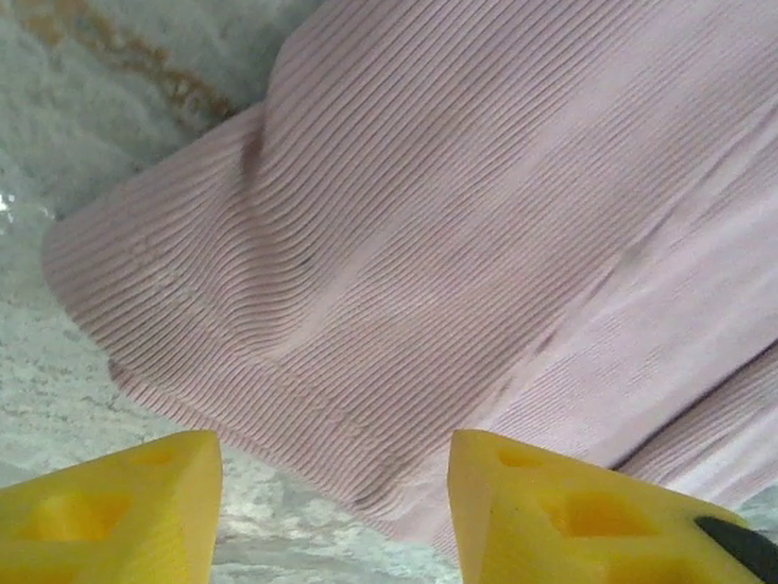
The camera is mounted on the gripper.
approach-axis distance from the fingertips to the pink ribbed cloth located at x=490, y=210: 3 centimetres
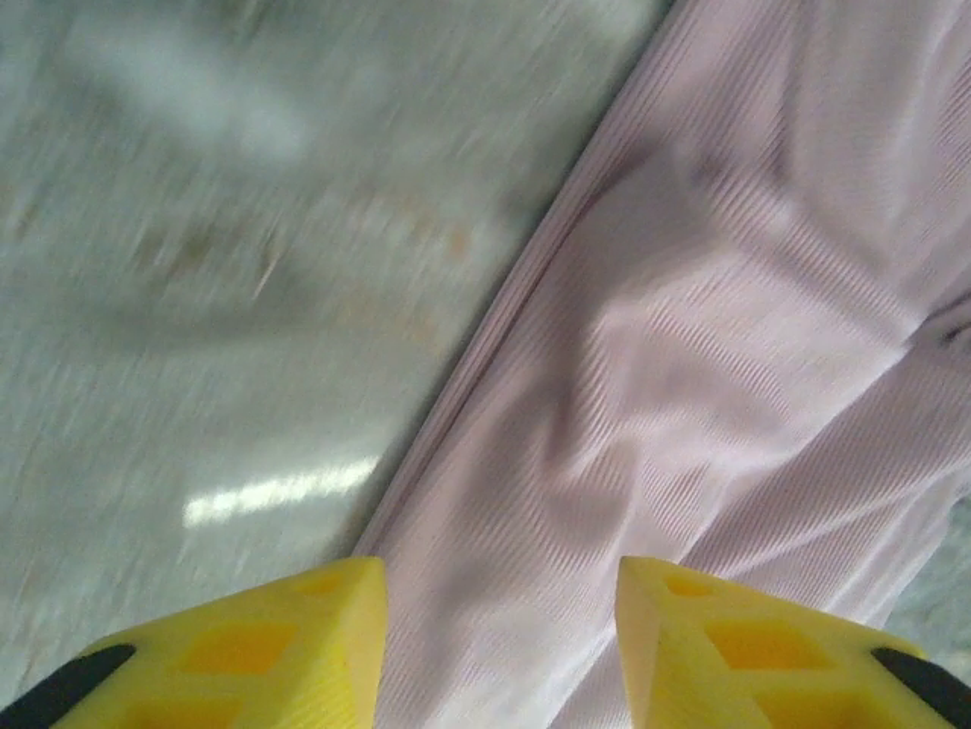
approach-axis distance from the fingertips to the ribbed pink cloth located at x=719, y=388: 6 centimetres
